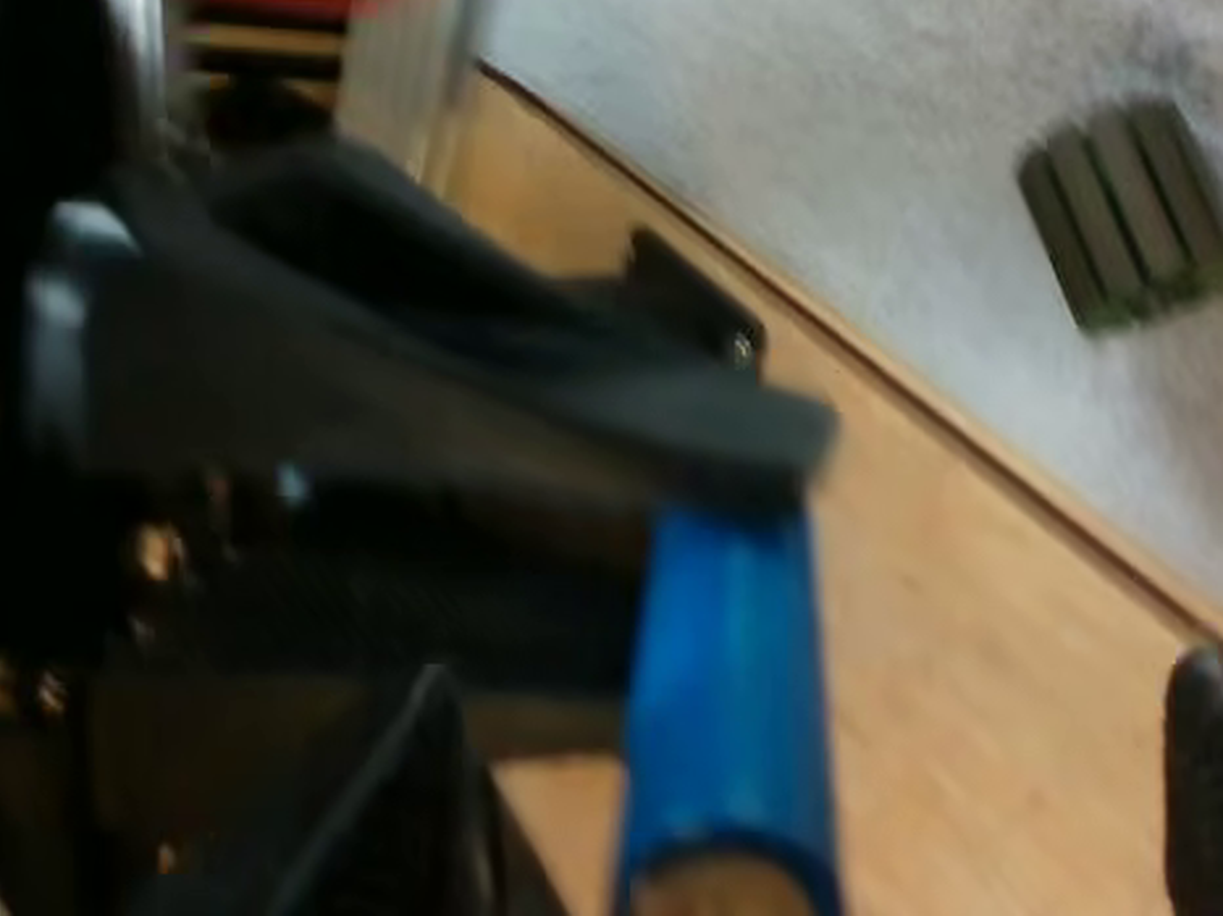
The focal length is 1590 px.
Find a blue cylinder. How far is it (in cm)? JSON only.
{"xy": [728, 704], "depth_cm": 13.3}
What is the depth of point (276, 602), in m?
0.18
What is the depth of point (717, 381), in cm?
17.8
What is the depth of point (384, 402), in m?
0.15
